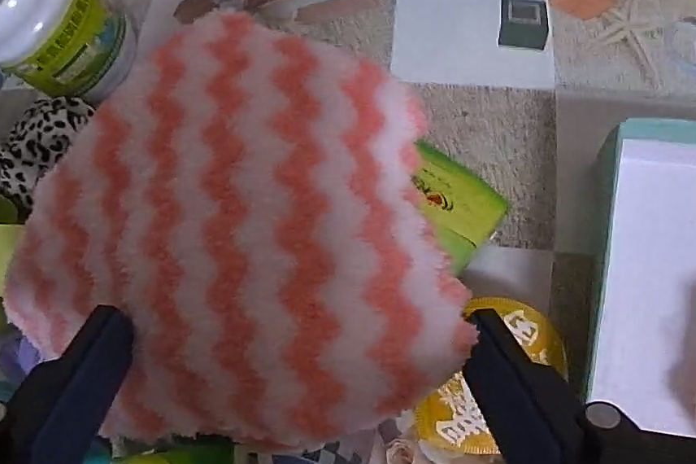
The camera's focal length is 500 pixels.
> Is the tray located at <680, 245> farther from the camera than the desk located at <453, 25>, or is it the other way around?
The desk.
> how wide would u say the striped cloth located at <237, 237> is
Approx. 9.0 centimetres.
> What's the as-the-crow-flies distance from the desk located at <453, 25> to the striped cloth located at <237, 237>?
Approx. 13.7 centimetres.
> how far away is the striped cloth located at <237, 237> from the camera in this shot
Approx. 10.4 centimetres.
